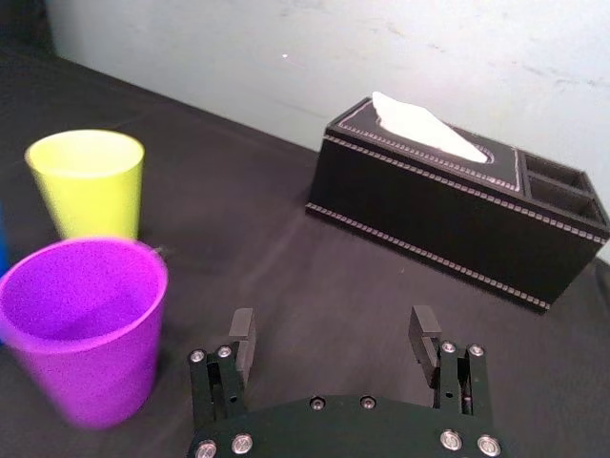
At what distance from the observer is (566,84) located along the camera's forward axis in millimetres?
565

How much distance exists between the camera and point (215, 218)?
1.136 ft

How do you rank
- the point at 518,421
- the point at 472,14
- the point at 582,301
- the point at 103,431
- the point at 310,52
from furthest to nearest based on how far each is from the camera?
the point at 310,52 > the point at 472,14 > the point at 582,301 > the point at 518,421 > the point at 103,431

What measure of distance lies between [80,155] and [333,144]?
0.195 m

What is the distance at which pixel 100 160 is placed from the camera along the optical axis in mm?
269

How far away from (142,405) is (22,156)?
0.982 feet

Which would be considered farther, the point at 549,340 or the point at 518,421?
the point at 549,340

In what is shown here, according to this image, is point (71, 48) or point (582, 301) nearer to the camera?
point (582, 301)

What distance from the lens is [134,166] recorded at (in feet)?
0.783

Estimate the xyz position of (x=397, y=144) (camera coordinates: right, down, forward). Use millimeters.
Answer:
(76, -78, 322)

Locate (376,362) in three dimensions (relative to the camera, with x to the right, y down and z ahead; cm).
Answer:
(4.7, 8.7, 25.7)

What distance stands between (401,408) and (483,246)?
0.238 metres

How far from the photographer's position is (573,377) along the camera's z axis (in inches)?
11.09

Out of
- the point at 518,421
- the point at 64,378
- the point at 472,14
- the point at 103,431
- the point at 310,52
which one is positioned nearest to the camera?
the point at 64,378

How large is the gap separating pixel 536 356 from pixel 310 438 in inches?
10.00

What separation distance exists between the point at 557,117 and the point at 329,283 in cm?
52.2

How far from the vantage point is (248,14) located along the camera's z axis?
0.711m

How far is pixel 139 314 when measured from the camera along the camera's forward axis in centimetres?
20.6

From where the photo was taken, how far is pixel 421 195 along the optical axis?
320 mm

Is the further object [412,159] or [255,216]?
[255,216]

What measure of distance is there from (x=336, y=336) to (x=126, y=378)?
0.143 m

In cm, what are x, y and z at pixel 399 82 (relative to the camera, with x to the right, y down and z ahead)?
(16.0, -26.9, 65.9)

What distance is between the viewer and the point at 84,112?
0.462 meters
